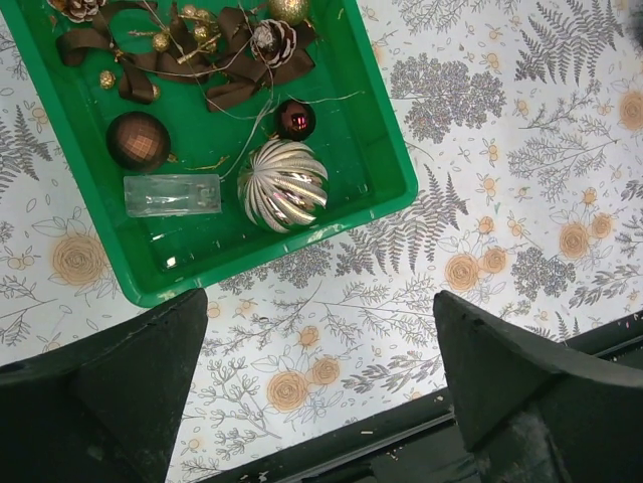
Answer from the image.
If the photo is flipped horizontally, on which side of the gold glitter bauble @ (108,79) would the dark red bauble @ (295,116) appear: left or right?

left

After a horizontal flip (left swapped with right), which half of the image would the gold glitter bauble @ (108,79) be in, right or left?

right

